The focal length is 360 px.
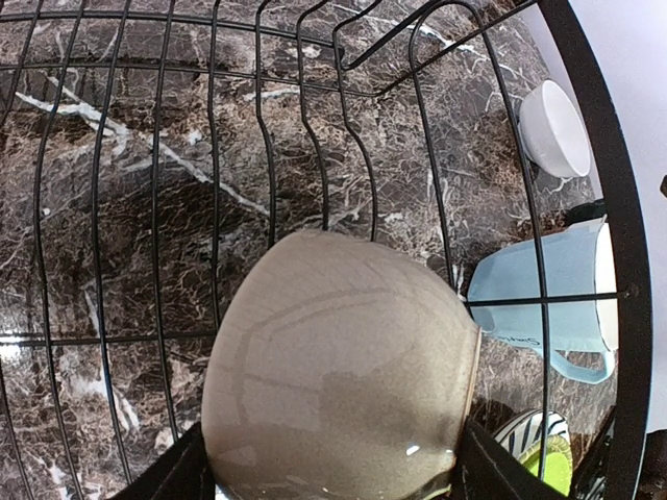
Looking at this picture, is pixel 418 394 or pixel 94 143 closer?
pixel 418 394

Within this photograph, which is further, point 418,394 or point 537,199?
point 537,199

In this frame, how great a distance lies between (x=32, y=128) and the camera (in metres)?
0.137

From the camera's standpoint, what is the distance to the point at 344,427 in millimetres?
79

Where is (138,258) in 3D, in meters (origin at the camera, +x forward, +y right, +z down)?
(0.160, -0.092, 0.004)

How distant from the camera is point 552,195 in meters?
0.361

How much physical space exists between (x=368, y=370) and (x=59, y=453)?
16.5 centimetres

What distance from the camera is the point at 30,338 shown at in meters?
0.128

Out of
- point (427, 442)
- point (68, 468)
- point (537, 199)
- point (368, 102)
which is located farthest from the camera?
point (537, 199)

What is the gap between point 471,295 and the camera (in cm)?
25.2

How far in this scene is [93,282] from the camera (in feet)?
0.484

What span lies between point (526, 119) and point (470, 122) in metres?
0.075

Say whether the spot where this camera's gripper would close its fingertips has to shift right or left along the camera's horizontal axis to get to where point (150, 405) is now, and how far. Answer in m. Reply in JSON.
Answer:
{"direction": "left", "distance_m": 0.089}

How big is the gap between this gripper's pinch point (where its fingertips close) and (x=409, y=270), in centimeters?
5.4

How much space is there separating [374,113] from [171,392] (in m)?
0.220

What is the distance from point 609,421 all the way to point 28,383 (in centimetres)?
69.6

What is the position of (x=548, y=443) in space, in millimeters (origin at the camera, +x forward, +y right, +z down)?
(228, 187, 160)

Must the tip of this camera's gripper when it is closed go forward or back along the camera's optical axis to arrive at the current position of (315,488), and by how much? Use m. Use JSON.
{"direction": "back", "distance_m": 0.017}

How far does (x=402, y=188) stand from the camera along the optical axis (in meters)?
0.244

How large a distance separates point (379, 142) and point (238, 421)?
0.209m

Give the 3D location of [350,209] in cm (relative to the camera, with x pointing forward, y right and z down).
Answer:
(22.1, 1.6, -2.6)

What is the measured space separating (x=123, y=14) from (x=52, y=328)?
0.187 metres

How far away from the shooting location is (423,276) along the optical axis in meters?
0.102

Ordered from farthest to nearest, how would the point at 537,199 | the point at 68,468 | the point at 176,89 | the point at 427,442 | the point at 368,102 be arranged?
1. the point at 537,199
2. the point at 368,102
3. the point at 176,89
4. the point at 68,468
5. the point at 427,442

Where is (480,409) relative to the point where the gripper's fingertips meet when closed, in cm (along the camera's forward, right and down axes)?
(16.4, 12.7, 7.7)

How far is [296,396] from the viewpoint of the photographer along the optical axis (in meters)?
0.080

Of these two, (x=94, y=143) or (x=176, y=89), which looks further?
(x=176, y=89)
